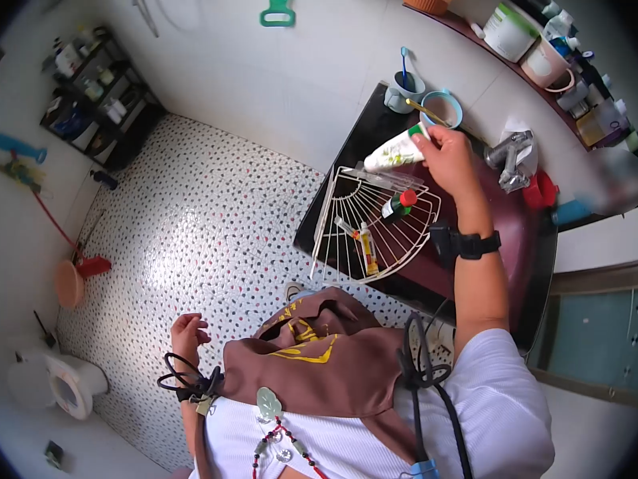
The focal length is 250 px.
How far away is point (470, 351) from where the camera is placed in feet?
0.728

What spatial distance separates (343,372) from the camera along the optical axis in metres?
0.206

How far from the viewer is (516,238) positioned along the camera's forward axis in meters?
0.567

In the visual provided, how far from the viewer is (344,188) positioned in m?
0.508

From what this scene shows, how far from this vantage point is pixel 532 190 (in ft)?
1.600

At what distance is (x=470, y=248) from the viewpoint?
28.5cm

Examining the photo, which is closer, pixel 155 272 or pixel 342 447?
pixel 342 447

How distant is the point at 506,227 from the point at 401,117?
451 millimetres

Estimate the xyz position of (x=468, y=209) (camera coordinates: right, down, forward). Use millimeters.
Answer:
(192, -39, 272)

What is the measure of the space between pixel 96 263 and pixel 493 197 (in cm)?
207.9

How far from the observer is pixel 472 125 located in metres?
0.533

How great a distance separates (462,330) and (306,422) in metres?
0.266

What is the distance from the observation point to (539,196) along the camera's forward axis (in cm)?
47.1

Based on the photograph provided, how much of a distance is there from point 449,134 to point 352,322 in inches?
13.65

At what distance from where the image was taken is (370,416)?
0.499 feet

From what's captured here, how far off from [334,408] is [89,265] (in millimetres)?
1831

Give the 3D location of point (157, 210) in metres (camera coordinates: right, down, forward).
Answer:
(-0.960, -0.176, 1.225)

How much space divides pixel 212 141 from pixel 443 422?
1588 millimetres

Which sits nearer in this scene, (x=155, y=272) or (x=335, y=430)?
(x=335, y=430)

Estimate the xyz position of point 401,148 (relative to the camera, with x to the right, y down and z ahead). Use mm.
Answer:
(128, -140, 345)
